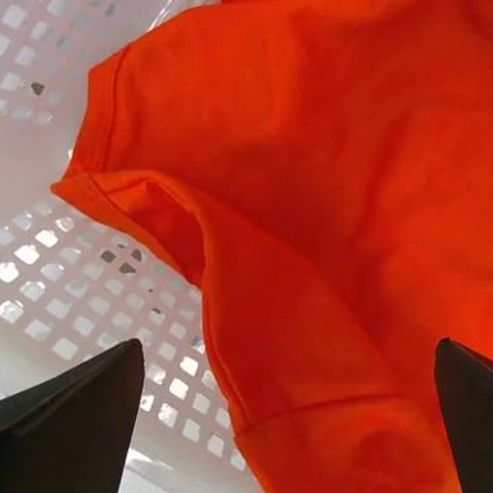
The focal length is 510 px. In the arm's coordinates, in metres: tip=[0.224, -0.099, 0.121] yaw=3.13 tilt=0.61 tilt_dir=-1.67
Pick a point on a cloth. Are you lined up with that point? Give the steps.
Cloth: pixel (383, 166)
Spot straight below the gripper: (281, 301)
Gap right in the image: about 0.048 m
Gap up in the image: about 0.051 m
Image right, in the arm's axes = (cos(yaw), sin(yaw)) = (cos(3.13), sin(3.13)) = (-1.000, 0.012)
Image up, in the arm's axes = (-sin(yaw), cos(yaw)) = (-0.012, -1.000)
Move = gap right * image right + gap up * image up = 0.048 * (-1.000, 0.012) + 0.051 * (-0.012, -1.000) = (-0.049, -0.050) m
Goal = tip + move = (0.224, -0.099) + (-0.049, -0.050) = (0.175, -0.149) m
Distance to move = sqrt((-0.049)^2 + (-0.050)^2) = 0.070 m
Lined up (within 0.02 m)? 0.070 >= 0.02, so no
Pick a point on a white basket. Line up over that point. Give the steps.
White basket: pixel (16, 285)
Spot straight below the gripper: (281, 301)
Gap right in the image: about -0.088 m
Gap up in the image: about 0.015 m
Image right, in the arm's axes = (cos(yaw), sin(yaw)) = (cos(3.13), sin(3.13)) = (-1.000, 0.012)
Image up, in the arm's axes = (-sin(yaw), cos(yaw)) = (-0.012, -1.000)
Move = gap right * image right + gap up * image up = -0.088 * (-1.000, 0.012) + 0.015 * (-0.012, -1.000) = (0.088, -0.016) m
Goal = tip + move = (0.224, -0.099) + (0.088, -0.016) = (0.312, -0.115) m
Distance to move = sqrt(0.088^2 + (-0.016)^2) = 0.089 m
Lined up before the move (within 0.02 m)? 0.089 >= 0.02, so no
